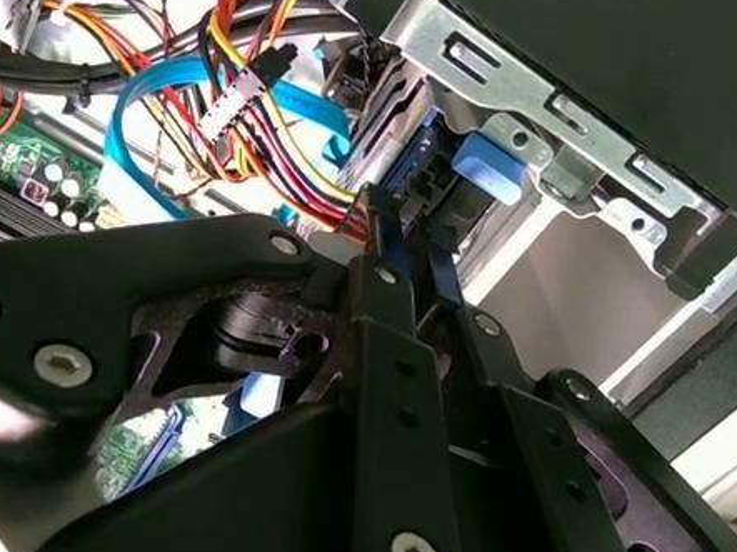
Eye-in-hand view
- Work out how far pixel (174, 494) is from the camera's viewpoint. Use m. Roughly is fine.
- Somewhere near 0.07 meters.
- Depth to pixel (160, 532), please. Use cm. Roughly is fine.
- It's roughly 6 centimeters from the lens.
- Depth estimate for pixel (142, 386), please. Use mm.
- Roughly 97 millimeters.
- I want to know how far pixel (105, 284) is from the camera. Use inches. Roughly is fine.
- Somewhere near 3 inches.
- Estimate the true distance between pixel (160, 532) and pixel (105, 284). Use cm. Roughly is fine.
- Around 3 centimeters, point to point.
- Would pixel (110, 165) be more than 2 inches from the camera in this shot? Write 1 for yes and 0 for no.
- 1
